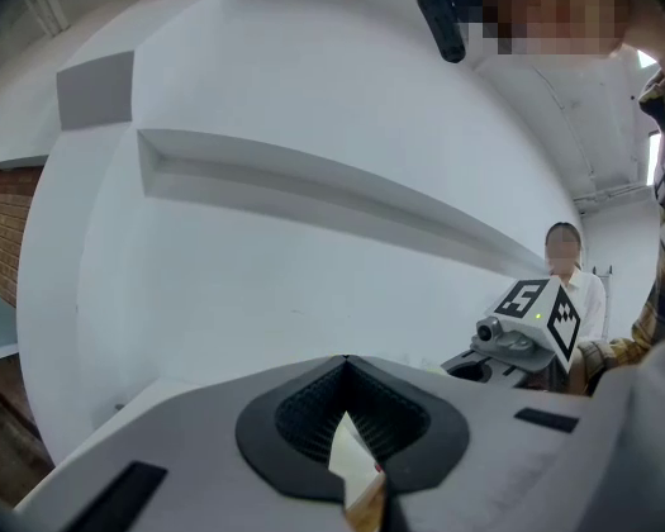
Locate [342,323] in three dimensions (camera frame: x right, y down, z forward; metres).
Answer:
(0.032, 0.192, 0.618)

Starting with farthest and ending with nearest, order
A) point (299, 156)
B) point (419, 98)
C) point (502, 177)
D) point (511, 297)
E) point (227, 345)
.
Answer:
point (502, 177)
point (419, 98)
point (227, 345)
point (299, 156)
point (511, 297)

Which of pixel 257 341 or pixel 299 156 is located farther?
pixel 257 341

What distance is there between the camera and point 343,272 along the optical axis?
2.051 ft

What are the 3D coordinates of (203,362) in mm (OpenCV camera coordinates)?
(-398, 295, 493)

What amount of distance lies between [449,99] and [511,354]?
109.4 cm

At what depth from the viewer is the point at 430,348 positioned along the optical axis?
28.13 inches

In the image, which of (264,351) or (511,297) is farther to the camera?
(264,351)

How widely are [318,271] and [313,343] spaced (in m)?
0.23

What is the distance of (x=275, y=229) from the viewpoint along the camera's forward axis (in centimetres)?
57.3

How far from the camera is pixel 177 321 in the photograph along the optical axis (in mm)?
482

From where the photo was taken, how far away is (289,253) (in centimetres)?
58.2

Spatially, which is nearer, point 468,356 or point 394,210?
point 468,356

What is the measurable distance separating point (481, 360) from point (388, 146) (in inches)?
23.34

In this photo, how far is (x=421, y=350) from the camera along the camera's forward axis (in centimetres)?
70.1

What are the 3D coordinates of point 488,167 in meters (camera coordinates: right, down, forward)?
(0.714, -0.459, 0.665)

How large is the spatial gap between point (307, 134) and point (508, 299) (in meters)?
0.55

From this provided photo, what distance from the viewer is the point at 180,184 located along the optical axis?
19.61 inches

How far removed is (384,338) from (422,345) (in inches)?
7.64

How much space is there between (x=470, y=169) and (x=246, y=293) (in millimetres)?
949

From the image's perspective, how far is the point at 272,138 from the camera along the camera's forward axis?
42.8 centimetres

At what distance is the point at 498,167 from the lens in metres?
0.70

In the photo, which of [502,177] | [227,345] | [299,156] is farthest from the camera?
[502,177]
